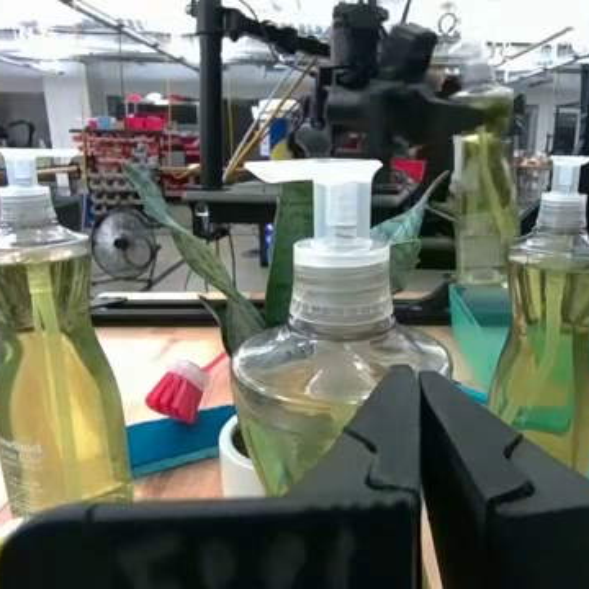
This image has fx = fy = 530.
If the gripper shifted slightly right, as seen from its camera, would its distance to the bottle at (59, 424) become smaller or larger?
Larger.
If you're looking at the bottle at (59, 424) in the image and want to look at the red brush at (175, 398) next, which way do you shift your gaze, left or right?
Right.
